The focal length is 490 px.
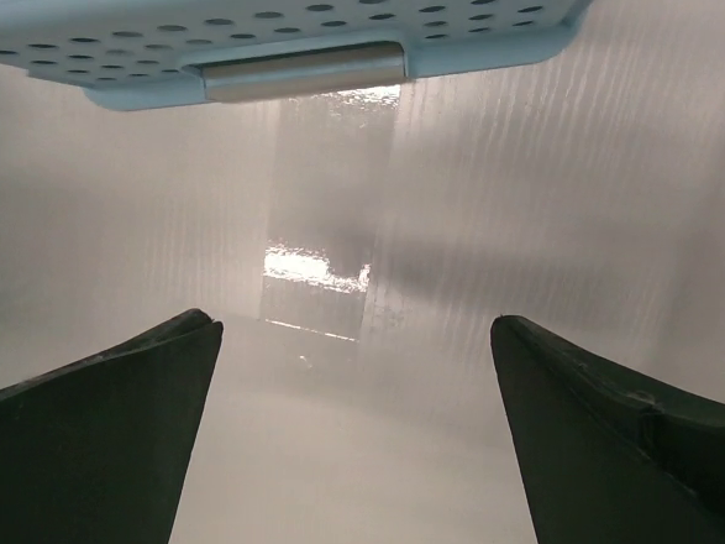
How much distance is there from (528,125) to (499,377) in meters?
0.098

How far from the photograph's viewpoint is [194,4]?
0.117 m

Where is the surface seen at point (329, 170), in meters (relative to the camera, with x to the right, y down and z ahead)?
(-0.014, -0.042, 0.201)

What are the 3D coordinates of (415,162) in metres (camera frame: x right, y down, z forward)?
(0.021, -0.044, 0.194)

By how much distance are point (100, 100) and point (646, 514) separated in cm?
23.6

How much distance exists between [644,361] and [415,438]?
0.104 metres

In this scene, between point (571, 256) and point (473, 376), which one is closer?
point (571, 256)

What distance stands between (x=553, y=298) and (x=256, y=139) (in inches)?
5.53

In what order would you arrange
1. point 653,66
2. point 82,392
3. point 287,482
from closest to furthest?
point 82,392 < point 653,66 < point 287,482

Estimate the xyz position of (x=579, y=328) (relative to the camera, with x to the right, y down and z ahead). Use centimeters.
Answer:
(9.0, 2.3, 20.1)

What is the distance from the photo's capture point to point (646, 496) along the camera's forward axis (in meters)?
0.074

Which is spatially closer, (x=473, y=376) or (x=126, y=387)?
(x=126, y=387)

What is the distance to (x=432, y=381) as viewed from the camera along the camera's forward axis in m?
0.219

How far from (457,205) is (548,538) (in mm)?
123

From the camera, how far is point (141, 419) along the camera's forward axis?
0.321 ft

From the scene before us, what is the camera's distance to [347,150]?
198 millimetres

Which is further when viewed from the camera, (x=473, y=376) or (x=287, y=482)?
(x=287, y=482)

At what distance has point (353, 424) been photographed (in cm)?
23.2

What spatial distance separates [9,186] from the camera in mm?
230

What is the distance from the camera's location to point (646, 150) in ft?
0.586

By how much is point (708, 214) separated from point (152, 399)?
0.649 feet

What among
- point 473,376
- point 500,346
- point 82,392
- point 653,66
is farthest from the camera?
point 473,376

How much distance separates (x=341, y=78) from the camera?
18.6 cm
